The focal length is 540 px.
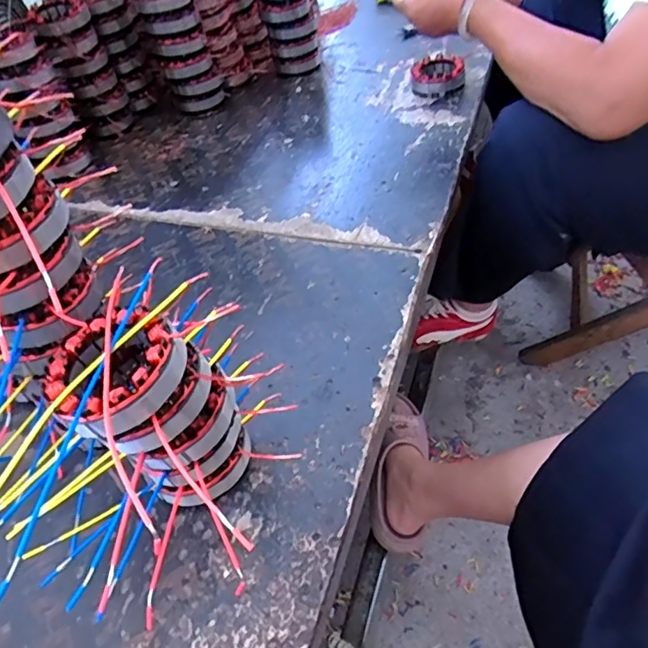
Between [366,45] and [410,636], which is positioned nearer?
[410,636]

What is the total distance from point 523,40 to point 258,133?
398 millimetres

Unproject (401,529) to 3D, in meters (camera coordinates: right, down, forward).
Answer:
(0.109, 0.290, 0.751)

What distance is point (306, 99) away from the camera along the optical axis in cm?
91.4

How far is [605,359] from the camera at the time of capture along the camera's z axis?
110.0 cm

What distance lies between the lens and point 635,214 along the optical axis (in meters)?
0.777

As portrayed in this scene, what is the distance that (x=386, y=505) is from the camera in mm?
771

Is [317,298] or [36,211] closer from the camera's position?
[36,211]

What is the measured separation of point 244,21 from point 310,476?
2.864 ft

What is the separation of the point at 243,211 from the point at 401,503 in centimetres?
45.3

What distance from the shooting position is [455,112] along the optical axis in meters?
0.808

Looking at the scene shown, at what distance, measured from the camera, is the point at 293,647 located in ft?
1.154

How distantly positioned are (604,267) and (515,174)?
0.724 m

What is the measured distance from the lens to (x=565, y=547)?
0.520 meters

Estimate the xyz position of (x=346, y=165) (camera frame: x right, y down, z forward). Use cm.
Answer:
(3.2, -22.0, 75.2)

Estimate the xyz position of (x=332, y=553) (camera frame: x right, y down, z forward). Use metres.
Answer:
(0.006, 0.168, 0.391)

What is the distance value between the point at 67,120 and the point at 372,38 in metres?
0.594

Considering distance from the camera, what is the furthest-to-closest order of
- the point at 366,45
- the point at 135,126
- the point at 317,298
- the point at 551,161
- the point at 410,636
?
the point at 366,45
the point at 135,126
the point at 410,636
the point at 551,161
the point at 317,298

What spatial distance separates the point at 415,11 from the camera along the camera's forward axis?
72.6 cm

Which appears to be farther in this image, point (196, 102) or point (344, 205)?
point (196, 102)

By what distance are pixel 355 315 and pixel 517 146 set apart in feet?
0.996

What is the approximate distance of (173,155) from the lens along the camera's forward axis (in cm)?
83.0

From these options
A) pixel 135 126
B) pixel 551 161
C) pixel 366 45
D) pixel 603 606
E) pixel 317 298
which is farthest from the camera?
pixel 366 45
